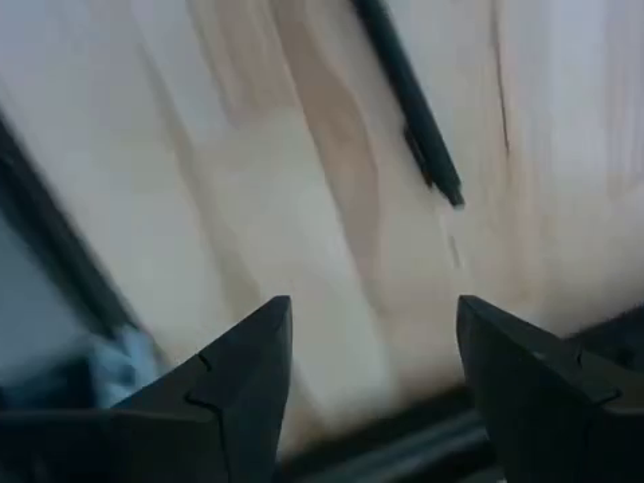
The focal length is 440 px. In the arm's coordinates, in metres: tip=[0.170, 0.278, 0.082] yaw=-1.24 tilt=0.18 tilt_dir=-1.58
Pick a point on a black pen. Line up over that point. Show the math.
Black pen: at (424, 141)
Going straight down, the gripper lands at: (334, 204)
Gap right in the image ≈ 0.037 m
Gap up in the image ≈ 0.025 m
Image right, in the arm's axes = (cos(yaw), sin(yaw)) = (cos(-1.24), sin(-1.24)) = (0.325, -0.946)
Image up, in the arm's axes = (-sin(yaw), cos(yaw)) = (0.946, 0.325)
Move = gap right × image right + gap up × image up = 0.037 × (0.325, -0.946) + 0.025 × (0.946, 0.325) = (0.036, -0.027) m
Target = tip + move = (0.170, 0.278) + (0.036, -0.027) = (0.206, 0.251) m
Distance to move = √(0.036² + (-0.027)²) = 0.045 m
Lined up to begin with (within 0.02 m)? 0.045 ≥ 0.02, so no
